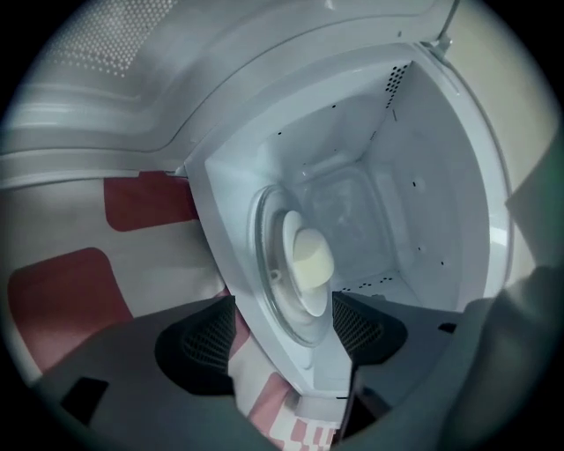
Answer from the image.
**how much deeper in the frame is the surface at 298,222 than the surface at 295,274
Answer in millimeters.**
approximately 62 millimetres

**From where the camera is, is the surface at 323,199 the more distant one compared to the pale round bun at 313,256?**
yes

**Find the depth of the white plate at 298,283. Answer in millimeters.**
approximately 138 millimetres

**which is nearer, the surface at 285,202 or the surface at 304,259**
the surface at 304,259

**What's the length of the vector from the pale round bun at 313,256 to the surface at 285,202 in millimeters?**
approximately 99 millimetres

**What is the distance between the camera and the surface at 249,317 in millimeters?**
approximately 103 millimetres

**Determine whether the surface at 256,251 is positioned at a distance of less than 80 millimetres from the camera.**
no

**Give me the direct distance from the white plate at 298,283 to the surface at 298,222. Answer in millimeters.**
approximately 94 millimetres

